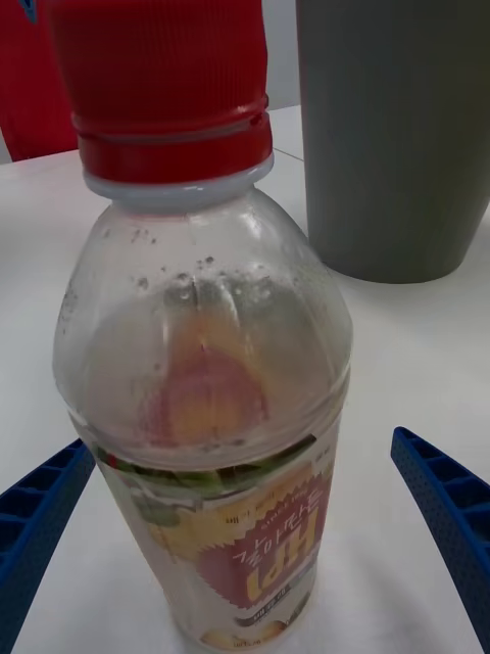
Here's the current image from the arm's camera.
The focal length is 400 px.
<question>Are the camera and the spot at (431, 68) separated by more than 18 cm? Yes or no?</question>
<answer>Yes</answer>
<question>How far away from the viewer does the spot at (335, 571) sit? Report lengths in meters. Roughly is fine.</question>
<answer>0.18 m</answer>
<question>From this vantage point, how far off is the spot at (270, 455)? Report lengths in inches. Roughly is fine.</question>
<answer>3 in</answer>
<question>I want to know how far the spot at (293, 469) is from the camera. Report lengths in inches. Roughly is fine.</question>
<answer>3 in</answer>
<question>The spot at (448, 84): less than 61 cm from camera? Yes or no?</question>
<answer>Yes</answer>
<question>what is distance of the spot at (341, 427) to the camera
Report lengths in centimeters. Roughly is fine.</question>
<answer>25 cm</answer>
